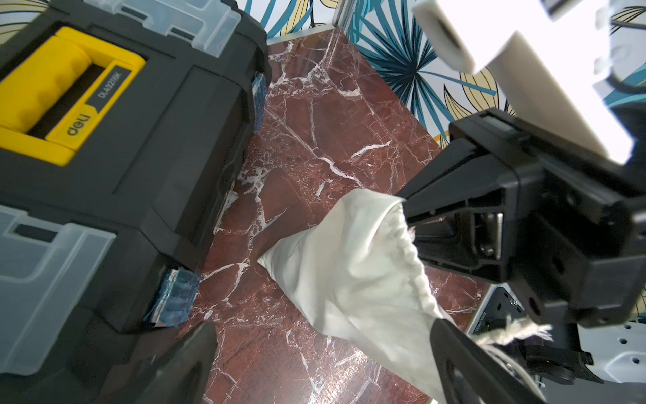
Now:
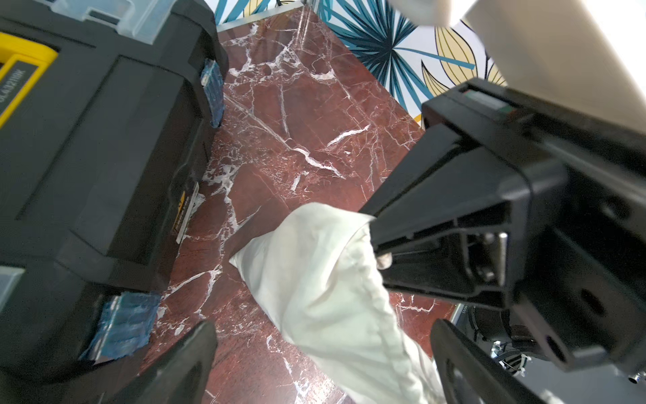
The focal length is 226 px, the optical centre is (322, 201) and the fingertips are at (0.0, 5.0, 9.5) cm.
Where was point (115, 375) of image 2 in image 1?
[165, 341]
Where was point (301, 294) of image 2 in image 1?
[346, 260]
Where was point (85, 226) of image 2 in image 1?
[161, 204]
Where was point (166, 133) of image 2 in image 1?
[223, 133]
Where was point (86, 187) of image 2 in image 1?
[163, 172]
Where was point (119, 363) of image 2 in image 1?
[169, 331]
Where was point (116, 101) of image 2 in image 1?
[189, 103]
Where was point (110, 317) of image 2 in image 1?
[169, 287]
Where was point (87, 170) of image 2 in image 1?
[164, 158]
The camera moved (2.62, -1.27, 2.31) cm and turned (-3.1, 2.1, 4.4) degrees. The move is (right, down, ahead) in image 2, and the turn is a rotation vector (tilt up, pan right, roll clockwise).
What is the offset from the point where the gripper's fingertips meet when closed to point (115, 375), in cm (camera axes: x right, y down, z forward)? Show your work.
In image 1: (165, 341)
Lens distortion: small
With the camera's turn undone = (165, 341) rotated by (3.1, -2.1, -4.4) degrees = (169, 340)
Disparity in x = 169 − 115 = 54 px
Pixels from centre = 169 − 322 = -153 px
Depth = (focal length × move right − pixels from centre × move ahead) / disparity = (226 × 2.62 − (-153) × 2.31) / 54 = (592.12 − (-353.43)) / 54 = 945.55 / 54 = 17.5 cm
Right of the camera ≈ -16.1 cm
Down from the camera ≈ 12.6 cm
Offset = (right, down, depth) − fingertips = (-16.1, 12.6, 17.5) − (0.0, 5.0, 9.5) = (-16.1, 7.6, 8.0) cm
If I closed now, would that point be between the fingertips? no
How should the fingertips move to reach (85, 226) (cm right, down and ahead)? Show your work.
In image 1: (161, 204)
Lens distortion: small
With the camera's turn undone = (161, 204) rotated by (3.1, -2.1, -4.4) degrees = (149, 205)
Disparity in x = 149 − 85 = 64 px
Pixels from centre = 149 − 322 = -173 px
Depth = (focal length × move right − pixels from centre × move ahead) / disparity = (226 × 2.62 − (-173) × 2.31) / 64 = (592.12 − (-399.63)) / 64 = 991.75 / 64 = 15.5 cm
Right of the camera = (x − centre x) × depth / focal length = (85 − 322) × 15.5 / 226 = -16.3 cm
Down from the camera = (y − centre y) × depth / focal length = (226 − 201) × 15.5 / 226 = 1.7 cm
Offset = (right, down, depth) − fingertips = (-16.3, 1.7, 15.5) − (0.0, 5.0, 9.5) = (-16.3, -3.3, 6.0) cm
If I closed now, would that point be between the fingertips? no
